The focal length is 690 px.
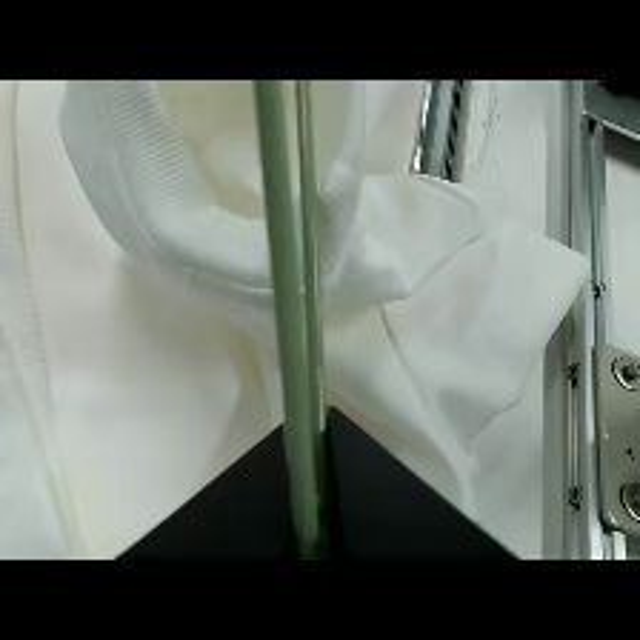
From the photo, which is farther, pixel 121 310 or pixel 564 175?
pixel 564 175

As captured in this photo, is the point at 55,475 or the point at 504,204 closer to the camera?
the point at 55,475

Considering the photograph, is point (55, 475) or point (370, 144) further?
point (370, 144)

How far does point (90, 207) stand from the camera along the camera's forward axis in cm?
30.9

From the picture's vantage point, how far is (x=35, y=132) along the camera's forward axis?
0.316 meters

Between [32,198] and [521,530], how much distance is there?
263 mm

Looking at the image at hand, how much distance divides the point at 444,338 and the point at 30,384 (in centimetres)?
17.4

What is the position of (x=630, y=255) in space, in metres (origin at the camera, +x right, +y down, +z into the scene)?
(0.202, -0.046, 0.417)

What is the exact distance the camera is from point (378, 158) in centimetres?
38.9

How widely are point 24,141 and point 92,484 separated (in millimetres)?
161

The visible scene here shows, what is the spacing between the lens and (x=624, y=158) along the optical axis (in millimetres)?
464

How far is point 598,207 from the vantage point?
16.67 inches

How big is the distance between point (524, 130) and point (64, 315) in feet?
1.051

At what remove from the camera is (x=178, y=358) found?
0.291m

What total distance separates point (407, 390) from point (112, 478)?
12.0 centimetres

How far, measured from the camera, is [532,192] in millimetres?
422

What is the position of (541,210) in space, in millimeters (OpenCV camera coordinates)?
(148, -73, 417)

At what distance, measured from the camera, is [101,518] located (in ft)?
0.826

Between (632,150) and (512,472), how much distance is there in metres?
0.275

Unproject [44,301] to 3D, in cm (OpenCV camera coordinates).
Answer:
(-10.4, -1.2, 28.2)

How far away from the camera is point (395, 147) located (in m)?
0.399
